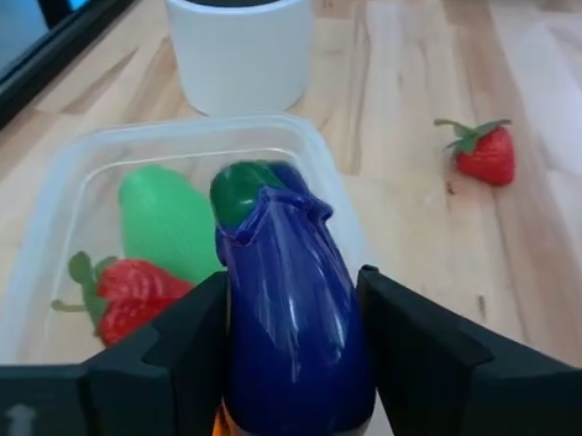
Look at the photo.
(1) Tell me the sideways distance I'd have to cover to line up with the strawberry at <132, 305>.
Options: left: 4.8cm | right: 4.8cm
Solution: left: 4.8cm
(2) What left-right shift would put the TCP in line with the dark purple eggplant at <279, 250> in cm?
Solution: left: 0.4cm
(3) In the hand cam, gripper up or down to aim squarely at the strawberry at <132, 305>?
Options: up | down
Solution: down
